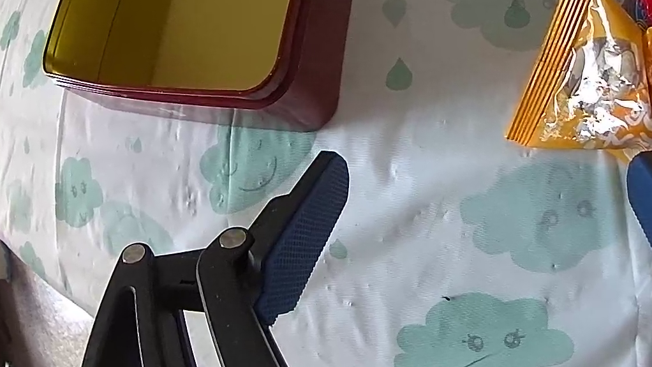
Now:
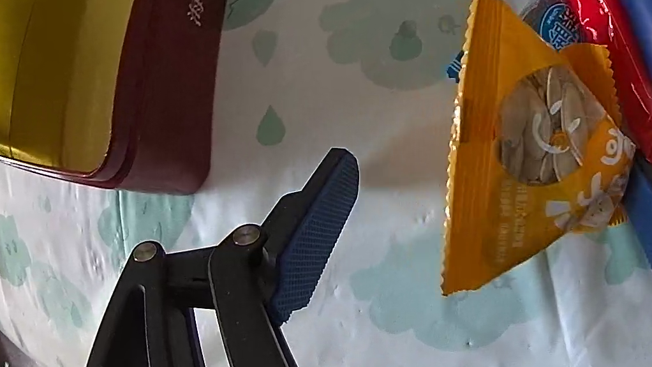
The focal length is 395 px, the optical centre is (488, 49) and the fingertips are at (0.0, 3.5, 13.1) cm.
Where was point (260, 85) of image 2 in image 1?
[389, 41]
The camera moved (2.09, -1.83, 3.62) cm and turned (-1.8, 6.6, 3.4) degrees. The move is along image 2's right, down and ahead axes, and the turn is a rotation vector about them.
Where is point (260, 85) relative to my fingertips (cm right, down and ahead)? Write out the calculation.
In image 1: (389, 41)
Lens distortion: too large to triangulate
Depth ≈ 12.5 cm
Right of the camera ≈ -8.3 cm
Down from the camera ≈ 1.3 cm
Offset = (right, down, depth) − fingertips = (-8.3, 1.3, 12.5) − (0.0, 3.5, 13.1) = (-8.3, -2.2, -0.6) cm
Would the fingertips close on that exact spot? no
